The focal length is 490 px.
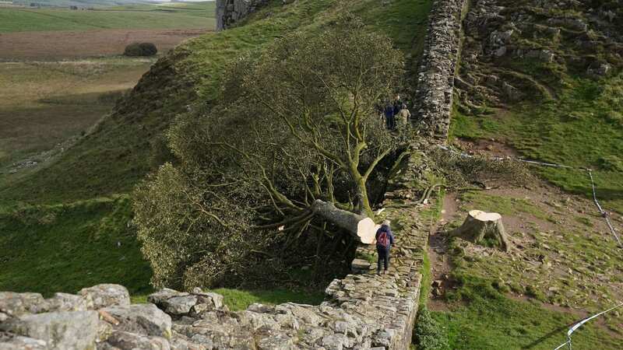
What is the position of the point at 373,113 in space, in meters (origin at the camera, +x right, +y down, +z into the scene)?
(3.30, -3.30, 26.34)

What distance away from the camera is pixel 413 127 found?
28.3 meters

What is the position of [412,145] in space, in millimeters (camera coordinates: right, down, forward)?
(5364, -1553, 26312)

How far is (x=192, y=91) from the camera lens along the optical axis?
141ft

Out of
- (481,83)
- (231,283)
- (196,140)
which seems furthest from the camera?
(481,83)

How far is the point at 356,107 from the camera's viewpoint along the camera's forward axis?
839 inches

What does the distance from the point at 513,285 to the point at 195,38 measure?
45.3 metres

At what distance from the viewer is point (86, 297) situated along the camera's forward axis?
8336 millimetres

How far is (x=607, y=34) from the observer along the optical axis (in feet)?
112

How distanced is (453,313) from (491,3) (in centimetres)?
3328

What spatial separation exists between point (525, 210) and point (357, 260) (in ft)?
29.9

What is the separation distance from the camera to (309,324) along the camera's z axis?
1169 cm

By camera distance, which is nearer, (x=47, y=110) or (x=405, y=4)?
(x=405, y=4)

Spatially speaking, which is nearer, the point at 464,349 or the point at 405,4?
the point at 464,349

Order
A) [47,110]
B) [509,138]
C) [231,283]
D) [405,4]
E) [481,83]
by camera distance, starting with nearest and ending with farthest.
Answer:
1. [231,283]
2. [509,138]
3. [481,83]
4. [405,4]
5. [47,110]

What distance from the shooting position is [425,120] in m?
28.8

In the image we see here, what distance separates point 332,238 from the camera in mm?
20125

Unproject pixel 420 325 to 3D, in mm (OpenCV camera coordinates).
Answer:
(3182, 4414, 14492)

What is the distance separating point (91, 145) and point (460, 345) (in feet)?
125

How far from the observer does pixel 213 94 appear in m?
41.5

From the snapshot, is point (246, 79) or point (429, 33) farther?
point (429, 33)

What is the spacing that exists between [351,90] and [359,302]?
1115 cm

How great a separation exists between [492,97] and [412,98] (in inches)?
206
